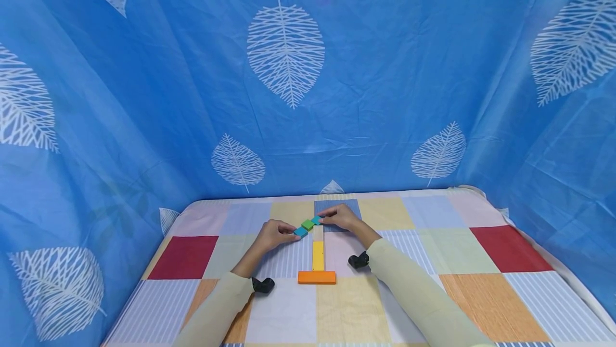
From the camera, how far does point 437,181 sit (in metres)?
0.766

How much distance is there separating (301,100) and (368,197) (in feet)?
1.372

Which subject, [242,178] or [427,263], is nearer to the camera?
[427,263]

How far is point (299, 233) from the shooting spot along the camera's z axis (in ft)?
2.134

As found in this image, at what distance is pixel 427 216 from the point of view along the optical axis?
2.225ft

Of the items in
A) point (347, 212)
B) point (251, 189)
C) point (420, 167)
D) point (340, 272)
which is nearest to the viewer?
point (340, 272)

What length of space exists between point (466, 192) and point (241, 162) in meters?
0.741

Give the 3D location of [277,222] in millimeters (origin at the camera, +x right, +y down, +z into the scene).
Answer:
(-78, 152, 628)

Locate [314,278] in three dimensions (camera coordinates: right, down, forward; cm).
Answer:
(2.1, 27.9, 54.1)

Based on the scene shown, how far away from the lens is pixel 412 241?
2.012ft

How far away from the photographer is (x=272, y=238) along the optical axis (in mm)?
580

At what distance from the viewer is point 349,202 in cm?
75.0

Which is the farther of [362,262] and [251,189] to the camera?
[251,189]

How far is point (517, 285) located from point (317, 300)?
0.446m

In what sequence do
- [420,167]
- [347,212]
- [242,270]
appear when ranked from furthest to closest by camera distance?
1. [420,167]
2. [347,212]
3. [242,270]

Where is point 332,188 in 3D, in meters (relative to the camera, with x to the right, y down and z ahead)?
(0.096, 0.058, 0.798)

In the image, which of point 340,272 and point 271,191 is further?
point 271,191

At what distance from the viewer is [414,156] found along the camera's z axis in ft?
2.267

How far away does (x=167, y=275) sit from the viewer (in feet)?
1.904

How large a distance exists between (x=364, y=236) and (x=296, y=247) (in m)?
0.193

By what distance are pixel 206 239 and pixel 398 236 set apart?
21.85 inches

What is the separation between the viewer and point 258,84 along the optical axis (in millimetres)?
531

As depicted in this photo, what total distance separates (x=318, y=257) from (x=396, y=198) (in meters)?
0.349
